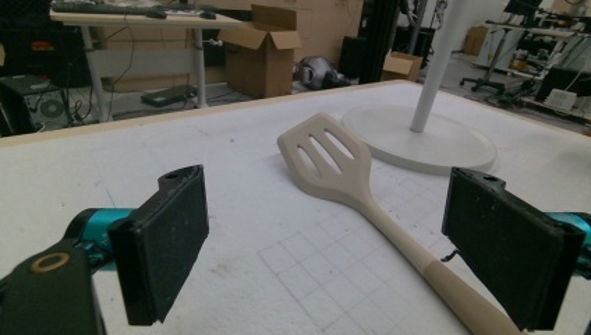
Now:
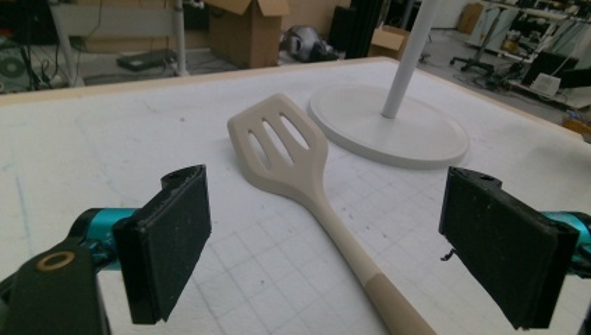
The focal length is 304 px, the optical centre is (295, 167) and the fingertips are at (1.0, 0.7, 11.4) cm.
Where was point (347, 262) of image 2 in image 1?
[402, 254]
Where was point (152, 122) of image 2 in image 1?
[206, 144]
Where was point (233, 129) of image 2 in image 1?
[283, 145]
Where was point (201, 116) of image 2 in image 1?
[248, 137]
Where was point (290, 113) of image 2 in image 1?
[334, 129]
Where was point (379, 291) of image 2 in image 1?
[437, 275]
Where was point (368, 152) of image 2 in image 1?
[403, 162]
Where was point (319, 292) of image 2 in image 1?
[383, 279]
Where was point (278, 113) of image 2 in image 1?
[322, 130]
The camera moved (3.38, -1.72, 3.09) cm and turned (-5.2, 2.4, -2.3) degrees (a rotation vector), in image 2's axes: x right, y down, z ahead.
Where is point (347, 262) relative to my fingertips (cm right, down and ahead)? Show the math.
Same point in image 1: (402, 254)
Lens distortion: small
Without the rotation = (402, 254) rotated by (5.2, -2.4, 2.3) degrees = (383, 228)
Parallax in x = 383 − 347 = 36 px
Pixels from centre = 383 − 295 = 88 px
Depth = (focal length × move right − pixels from centre × move ahead) / parallax = (304 × 3.38 − 88 × 3.09) / 36 = (1027.52 − 271.92) / 36 = 755.6 / 36 = 21.0 cm
Right of the camera = (x − centre x) × depth / focal length = (347 − 295) × 21.0 / 304 = 3.6 cm
Down from the camera = (y − centre y) × depth / focal length = (262 − 167) × 21.0 / 304 = 6.6 cm
Offset = (right, down, depth) − fingertips = (3.6, 6.6, 21.0) − (1.0, 0.7, 11.4) = (2.6, 5.9, 9.6) cm
Would closing now pinch that exact spot? no
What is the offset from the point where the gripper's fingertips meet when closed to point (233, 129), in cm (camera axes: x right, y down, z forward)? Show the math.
Same point in image 1: (283, 145)
Lens distortion: small
Without the rotation = (283, 145) rotated by (5.2, -2.4, 2.3) degrees = (271, 116)
Parallax in x = 271 − 233 = 38 px
Pixels from centre = 271 − 295 = -24 px
Depth = (focal length × move right − pixels from centre × move ahead) / parallax = (304 × 3.38 − (-24) × 3.09) / 38 = (1027.52 − (-74.16)) / 38 = 1101.68 / 38 = 29.0 cm
Right of the camera = (x − centre x) × depth / focal length = (233 − 295) × 29.0 / 304 = -5.9 cm
Down from the camera = (y − centre y) × depth / focal length = (129 − 167) × 29.0 / 304 = -3.6 cm
Offset = (right, down, depth) − fingertips = (-5.9, -3.6, 29.0) − (1.0, 0.7, 11.4) = (-6.9, -4.3, 17.6) cm
Would closing now pinch that exact spot? no
